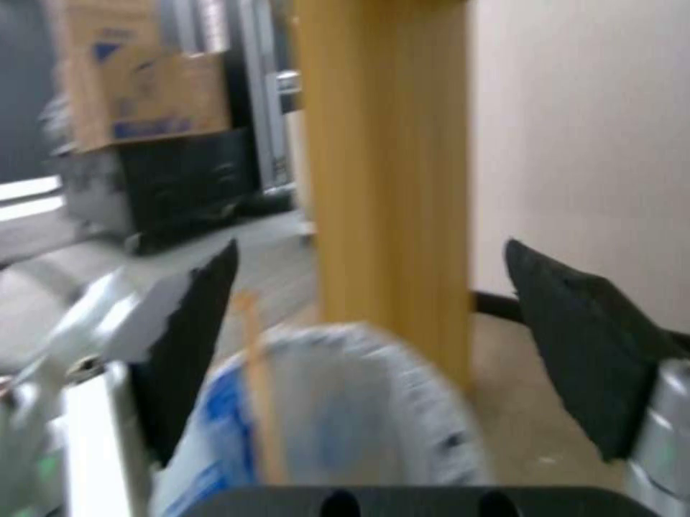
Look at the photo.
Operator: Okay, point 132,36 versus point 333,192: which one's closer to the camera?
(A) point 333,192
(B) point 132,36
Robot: A
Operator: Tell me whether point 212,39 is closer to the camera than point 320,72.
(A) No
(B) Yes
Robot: A
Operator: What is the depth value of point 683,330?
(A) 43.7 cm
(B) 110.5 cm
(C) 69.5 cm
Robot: C
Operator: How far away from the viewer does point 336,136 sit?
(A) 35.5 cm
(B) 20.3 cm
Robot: A
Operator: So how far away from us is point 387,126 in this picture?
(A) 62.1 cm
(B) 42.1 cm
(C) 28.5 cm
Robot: B
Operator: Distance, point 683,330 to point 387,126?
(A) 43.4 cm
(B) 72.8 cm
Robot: B
